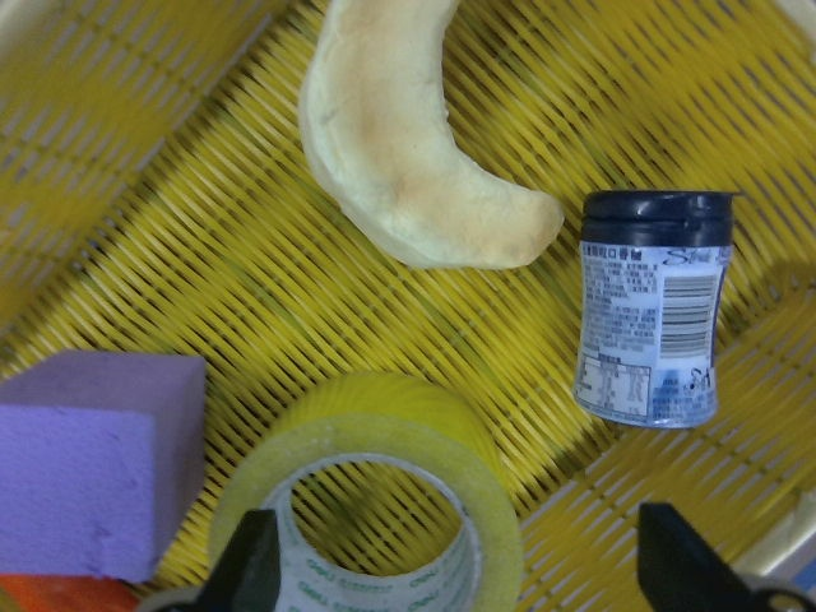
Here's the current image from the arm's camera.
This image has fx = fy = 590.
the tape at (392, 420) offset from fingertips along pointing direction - 0.04 m.
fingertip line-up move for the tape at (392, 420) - Left 0.02 m, then up 0.02 m.
